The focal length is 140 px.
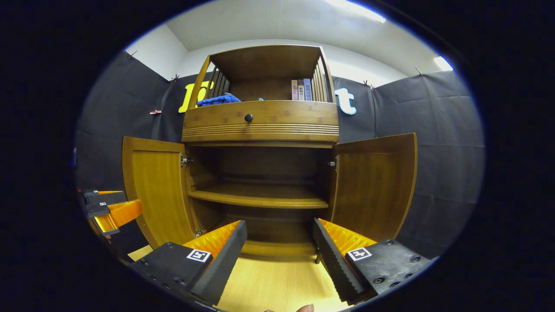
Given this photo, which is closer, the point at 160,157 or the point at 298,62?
the point at 160,157

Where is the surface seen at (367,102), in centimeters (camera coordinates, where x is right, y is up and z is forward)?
(82.5, 59.8, 99.8)

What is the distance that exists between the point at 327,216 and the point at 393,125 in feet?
3.263

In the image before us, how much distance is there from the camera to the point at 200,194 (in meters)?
0.462

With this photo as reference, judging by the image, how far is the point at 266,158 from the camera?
807 millimetres

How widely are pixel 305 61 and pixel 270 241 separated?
1.072 m

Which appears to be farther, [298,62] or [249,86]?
[249,86]

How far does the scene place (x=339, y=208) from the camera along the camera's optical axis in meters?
0.369

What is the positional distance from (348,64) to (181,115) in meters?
1.681

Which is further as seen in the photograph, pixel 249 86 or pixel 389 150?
pixel 249 86

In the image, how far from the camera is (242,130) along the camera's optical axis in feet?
1.349

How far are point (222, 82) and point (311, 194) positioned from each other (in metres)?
0.875

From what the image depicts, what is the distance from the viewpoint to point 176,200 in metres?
0.370

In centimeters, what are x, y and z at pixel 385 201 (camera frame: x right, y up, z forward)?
(19.1, -8.5, 18.5)

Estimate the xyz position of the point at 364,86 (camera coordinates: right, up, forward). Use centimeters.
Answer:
(85.3, 82.1, 100.6)

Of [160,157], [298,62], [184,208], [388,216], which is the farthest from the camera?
[298,62]

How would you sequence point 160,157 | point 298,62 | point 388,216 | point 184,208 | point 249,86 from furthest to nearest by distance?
point 249,86, point 298,62, point 184,208, point 160,157, point 388,216

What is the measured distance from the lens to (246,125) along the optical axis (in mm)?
411

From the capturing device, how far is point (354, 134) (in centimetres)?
98.6

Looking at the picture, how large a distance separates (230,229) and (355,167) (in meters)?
0.306

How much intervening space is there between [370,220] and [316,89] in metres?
0.710

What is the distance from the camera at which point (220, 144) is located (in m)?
0.426

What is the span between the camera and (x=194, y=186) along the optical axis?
19.41 inches
